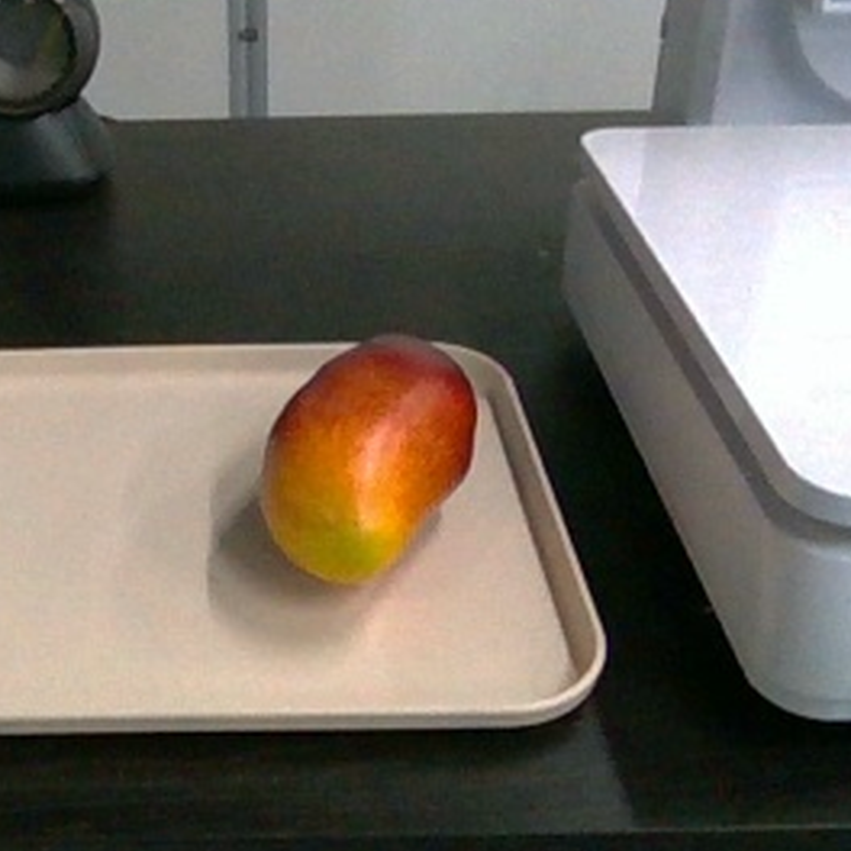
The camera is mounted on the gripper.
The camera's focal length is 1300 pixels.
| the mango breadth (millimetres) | 62 |
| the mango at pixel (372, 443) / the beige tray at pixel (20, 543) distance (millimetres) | 136 |
